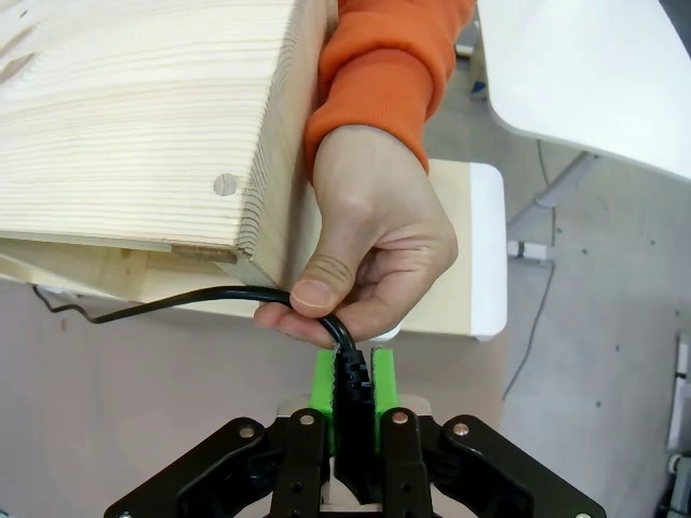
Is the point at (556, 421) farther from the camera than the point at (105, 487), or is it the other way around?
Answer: The point at (556, 421)
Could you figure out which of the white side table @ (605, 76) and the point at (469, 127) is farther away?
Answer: The point at (469, 127)
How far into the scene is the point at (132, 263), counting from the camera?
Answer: 361 millimetres
